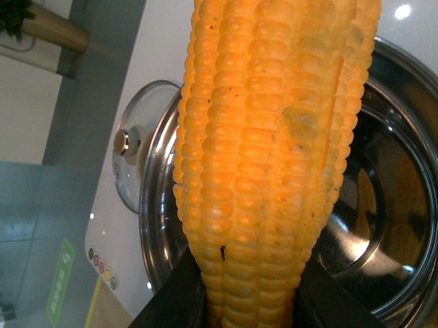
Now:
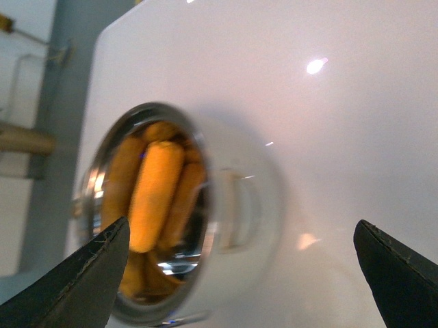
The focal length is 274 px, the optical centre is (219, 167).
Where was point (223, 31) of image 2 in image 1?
out of view
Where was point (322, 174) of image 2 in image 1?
out of view
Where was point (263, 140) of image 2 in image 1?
out of view
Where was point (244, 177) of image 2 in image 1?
out of view
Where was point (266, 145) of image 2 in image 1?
out of view
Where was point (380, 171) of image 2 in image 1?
out of view
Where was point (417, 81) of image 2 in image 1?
out of view
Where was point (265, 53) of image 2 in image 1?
out of view
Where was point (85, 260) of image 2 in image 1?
on the gripper
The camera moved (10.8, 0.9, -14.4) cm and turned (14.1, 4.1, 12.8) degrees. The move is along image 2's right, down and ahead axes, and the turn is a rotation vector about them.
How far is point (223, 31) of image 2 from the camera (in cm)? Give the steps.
Match in image 1: out of view, so can't triangulate
Depth by eye: about 47.0 cm
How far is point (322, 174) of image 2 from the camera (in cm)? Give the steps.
Match in image 1: out of view, so can't triangulate
Depth by eye: about 32.2 cm
